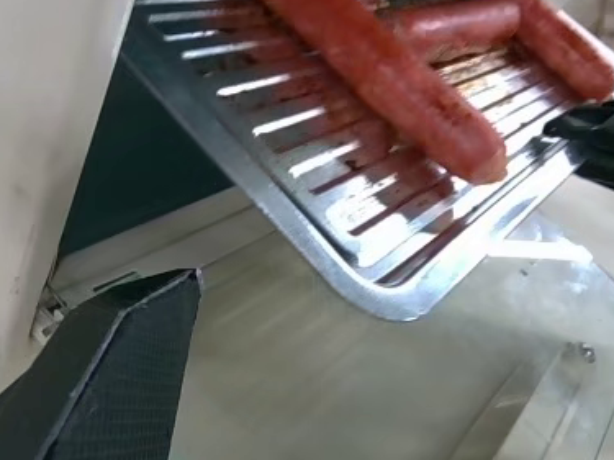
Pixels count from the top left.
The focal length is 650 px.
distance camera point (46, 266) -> about 16.0 centimeters
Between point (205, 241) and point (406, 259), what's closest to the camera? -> point (406, 259)
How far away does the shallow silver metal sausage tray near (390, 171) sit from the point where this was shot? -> about 17.6 centimeters
